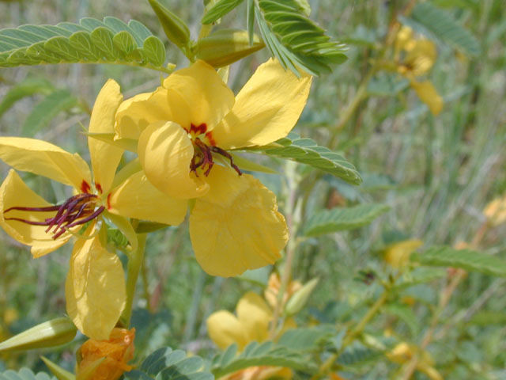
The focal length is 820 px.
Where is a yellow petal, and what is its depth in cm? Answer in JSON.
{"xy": [104, 125], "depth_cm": 13.2}
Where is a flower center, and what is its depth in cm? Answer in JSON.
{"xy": [65, 214], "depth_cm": 13.1}
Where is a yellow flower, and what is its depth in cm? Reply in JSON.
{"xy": [204, 143], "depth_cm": 13.3}
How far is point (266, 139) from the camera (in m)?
0.130
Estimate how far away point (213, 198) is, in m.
0.130
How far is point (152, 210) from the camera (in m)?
0.126
